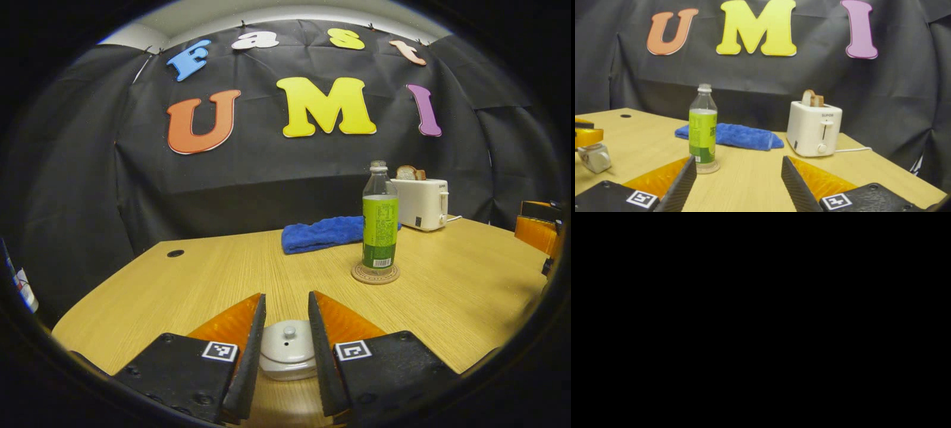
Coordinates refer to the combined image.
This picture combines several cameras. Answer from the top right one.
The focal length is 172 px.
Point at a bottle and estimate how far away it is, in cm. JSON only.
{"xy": [702, 128], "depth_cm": 34.2}
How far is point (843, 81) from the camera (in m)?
0.61
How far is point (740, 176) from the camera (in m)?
0.33
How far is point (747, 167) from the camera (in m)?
0.38
